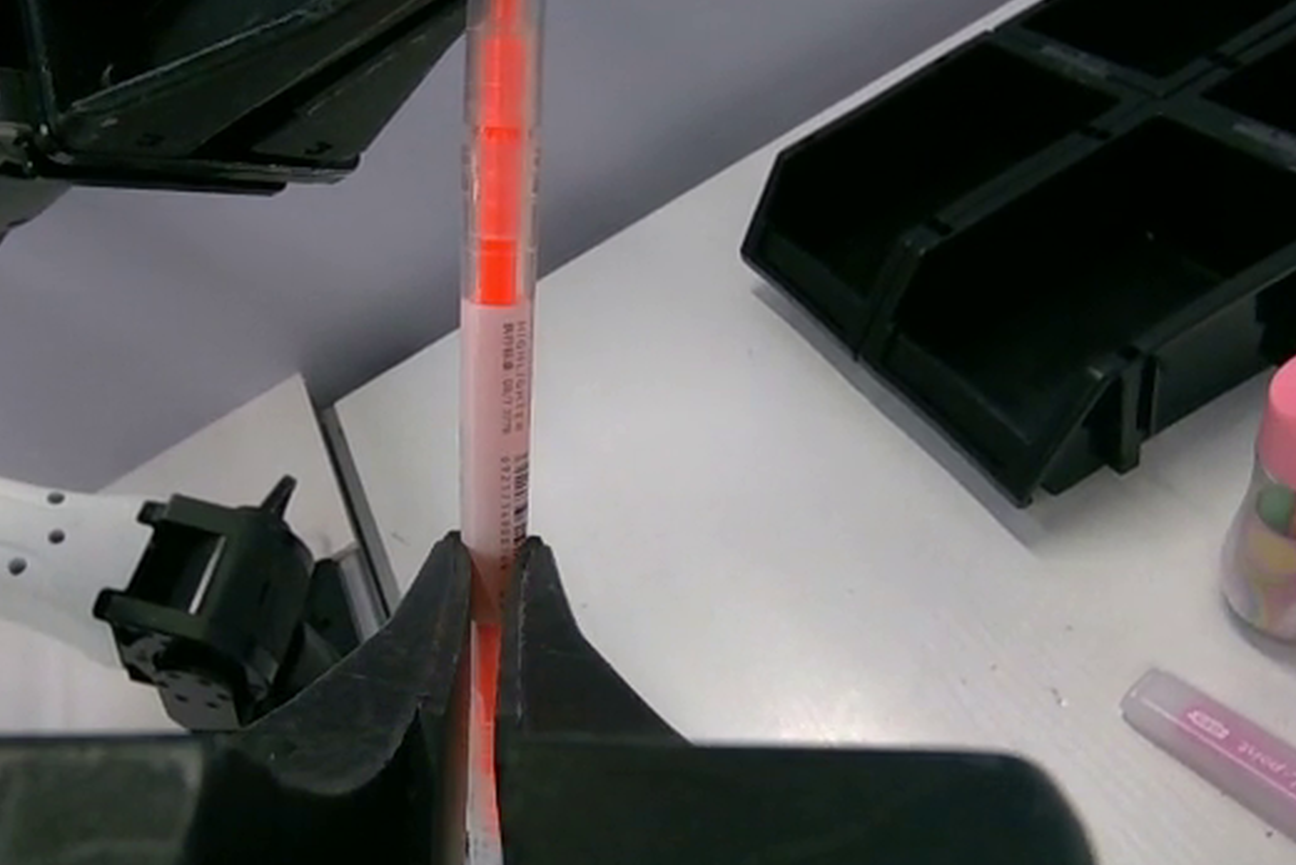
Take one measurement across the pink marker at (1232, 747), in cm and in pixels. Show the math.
Actual size: about 2.5 cm
Endpoints: (1209, 781), (1250, 722)
Apparent size = sqrt((1250 - 1209)^2 + (781 - 722)^2) = 72 px
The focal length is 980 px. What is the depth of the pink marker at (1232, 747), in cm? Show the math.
Distance = focal length * actual size / apparent size = 980 * 2.5 / 72 = 34.0 cm
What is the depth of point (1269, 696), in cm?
35.4
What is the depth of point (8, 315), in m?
0.626
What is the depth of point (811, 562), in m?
0.466
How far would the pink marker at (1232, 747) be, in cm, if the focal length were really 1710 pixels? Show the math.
Distance = focal length * actual size / apparent size = 1710 * 2.5 / 72 = 59.4 cm
